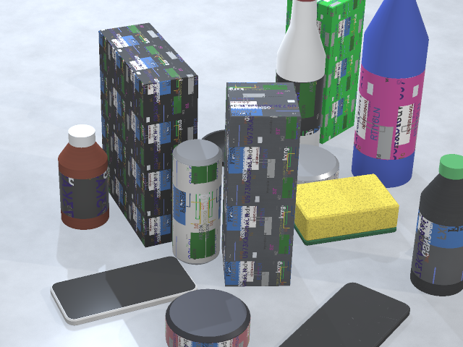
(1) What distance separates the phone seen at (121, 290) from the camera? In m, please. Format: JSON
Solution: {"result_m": 1.26}
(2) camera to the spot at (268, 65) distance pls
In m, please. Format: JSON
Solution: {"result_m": 1.75}
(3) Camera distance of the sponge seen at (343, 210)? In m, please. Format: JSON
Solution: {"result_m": 1.35}
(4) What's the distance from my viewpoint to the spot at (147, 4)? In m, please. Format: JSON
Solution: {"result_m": 1.93}
